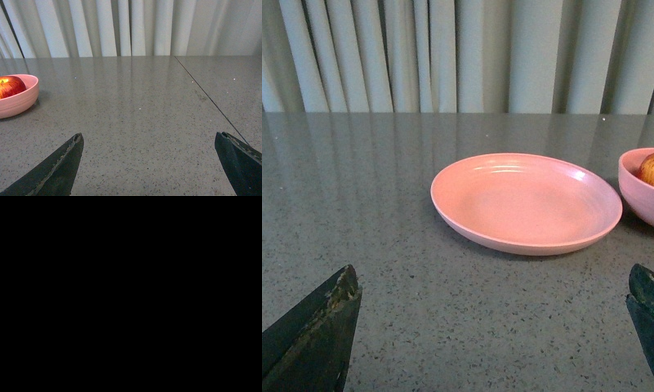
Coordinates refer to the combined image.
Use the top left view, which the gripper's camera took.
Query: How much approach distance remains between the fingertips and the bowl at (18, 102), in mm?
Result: 180 millimetres
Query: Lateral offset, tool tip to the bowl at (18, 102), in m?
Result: 0.217 metres to the left
